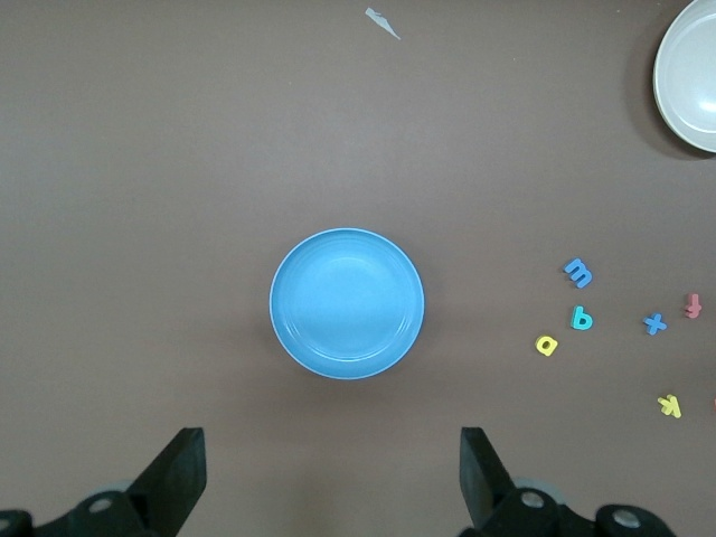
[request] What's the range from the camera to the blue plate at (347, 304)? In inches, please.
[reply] 22.6 in
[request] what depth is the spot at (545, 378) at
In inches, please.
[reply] 23.5 in
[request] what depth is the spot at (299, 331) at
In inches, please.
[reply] 22.6 in
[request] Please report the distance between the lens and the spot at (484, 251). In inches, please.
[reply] 22.6 in
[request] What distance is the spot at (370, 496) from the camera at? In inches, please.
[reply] 24.3 in
